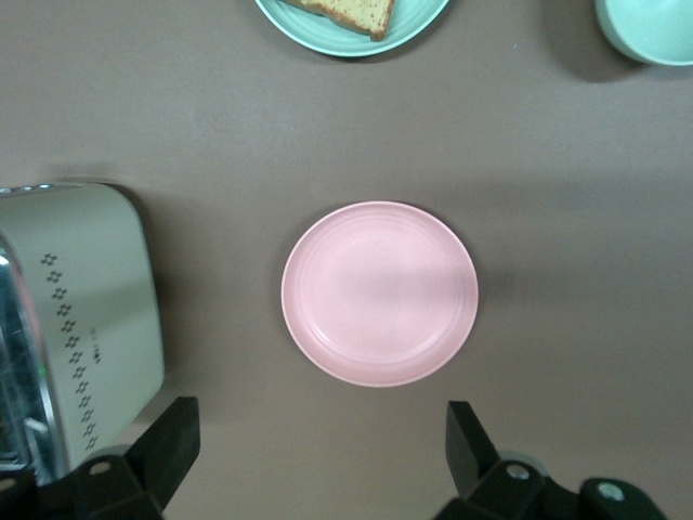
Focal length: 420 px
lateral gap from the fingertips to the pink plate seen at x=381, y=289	4 centimeters right
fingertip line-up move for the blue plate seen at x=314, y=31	2 centimeters left, 25 centimeters up
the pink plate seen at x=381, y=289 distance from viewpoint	45 centimeters
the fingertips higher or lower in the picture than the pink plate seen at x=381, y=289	lower
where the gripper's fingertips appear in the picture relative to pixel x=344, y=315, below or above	below
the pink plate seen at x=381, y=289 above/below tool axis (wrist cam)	1 centimeter up
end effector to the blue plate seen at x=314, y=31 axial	24 centimeters
